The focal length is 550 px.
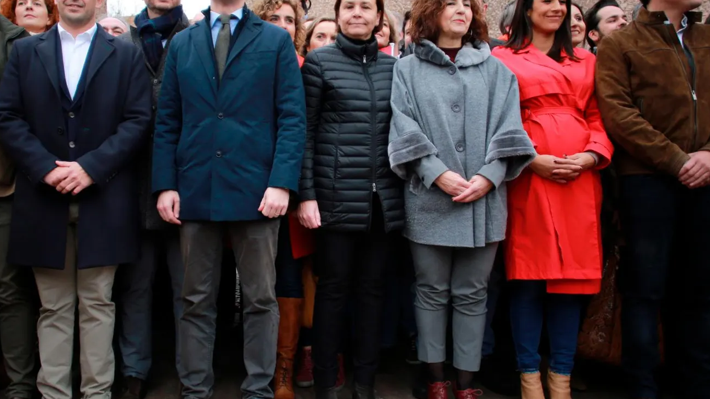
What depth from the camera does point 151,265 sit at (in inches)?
110

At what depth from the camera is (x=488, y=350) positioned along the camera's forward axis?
3100 millimetres

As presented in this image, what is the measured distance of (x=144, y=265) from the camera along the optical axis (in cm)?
277

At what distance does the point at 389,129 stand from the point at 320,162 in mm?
377

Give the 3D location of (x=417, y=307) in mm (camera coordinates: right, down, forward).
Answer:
(301, 530, 2759)

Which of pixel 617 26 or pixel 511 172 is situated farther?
pixel 617 26

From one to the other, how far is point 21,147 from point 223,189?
2.99 feet

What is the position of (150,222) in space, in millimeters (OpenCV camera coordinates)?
(-994, 110, 2617)

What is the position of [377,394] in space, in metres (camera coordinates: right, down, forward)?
(0.11, 1.04, 2.99)

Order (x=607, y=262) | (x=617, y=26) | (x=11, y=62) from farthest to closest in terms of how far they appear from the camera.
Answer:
(x=617, y=26), (x=607, y=262), (x=11, y=62)

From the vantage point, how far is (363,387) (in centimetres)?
273

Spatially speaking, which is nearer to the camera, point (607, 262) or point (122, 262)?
point (122, 262)

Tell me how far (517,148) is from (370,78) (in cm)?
78

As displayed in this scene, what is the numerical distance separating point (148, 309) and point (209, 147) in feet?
3.27

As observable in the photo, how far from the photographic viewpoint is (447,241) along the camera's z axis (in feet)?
8.51

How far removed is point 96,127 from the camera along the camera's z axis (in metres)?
2.49

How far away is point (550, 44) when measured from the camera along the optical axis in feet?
9.66

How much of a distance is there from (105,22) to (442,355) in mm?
3305

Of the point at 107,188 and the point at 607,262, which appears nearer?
the point at 107,188

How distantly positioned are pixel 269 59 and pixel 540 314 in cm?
182

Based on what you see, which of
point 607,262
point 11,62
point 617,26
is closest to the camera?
point 11,62

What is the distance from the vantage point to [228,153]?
243 centimetres

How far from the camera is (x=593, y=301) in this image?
3.05m
